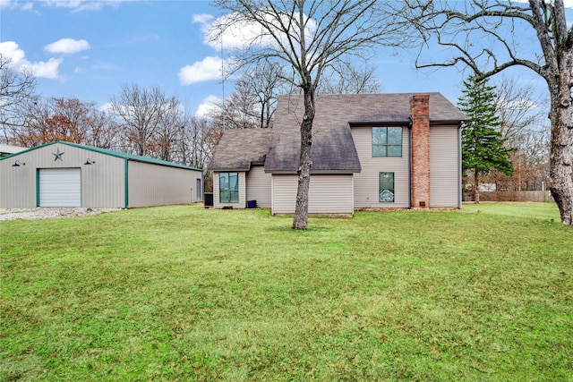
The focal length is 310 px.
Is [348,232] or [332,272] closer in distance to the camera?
[332,272]

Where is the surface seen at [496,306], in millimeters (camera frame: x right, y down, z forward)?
(2298, 1264, 3436)

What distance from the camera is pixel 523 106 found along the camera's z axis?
29.2 meters

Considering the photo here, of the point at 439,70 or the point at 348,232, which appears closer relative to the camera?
the point at 348,232

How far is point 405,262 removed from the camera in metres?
5.32

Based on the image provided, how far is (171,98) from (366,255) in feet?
115

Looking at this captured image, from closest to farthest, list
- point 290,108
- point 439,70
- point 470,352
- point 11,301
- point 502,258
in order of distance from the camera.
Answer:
point 470,352 → point 11,301 → point 502,258 → point 439,70 → point 290,108

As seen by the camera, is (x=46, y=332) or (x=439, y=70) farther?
(x=439, y=70)

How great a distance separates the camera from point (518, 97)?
29.5 metres

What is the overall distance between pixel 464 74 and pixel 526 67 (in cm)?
192

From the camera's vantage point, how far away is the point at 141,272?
4703 mm

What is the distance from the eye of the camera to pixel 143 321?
3057 mm

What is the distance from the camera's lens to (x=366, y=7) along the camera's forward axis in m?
9.25

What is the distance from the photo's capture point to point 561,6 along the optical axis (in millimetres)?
9812

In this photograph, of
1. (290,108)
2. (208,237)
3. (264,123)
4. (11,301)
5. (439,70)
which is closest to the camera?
(11,301)

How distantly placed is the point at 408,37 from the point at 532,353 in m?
10.3

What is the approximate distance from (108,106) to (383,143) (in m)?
30.3

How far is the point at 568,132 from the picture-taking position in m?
9.75

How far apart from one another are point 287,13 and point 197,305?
8951 mm

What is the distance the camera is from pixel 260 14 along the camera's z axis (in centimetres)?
940

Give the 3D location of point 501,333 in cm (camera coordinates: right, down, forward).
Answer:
(194, 128, 282)

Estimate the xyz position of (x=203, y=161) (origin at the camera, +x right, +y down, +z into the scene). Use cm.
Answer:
(-936, -334, 3547)

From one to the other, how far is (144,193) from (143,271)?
1609cm
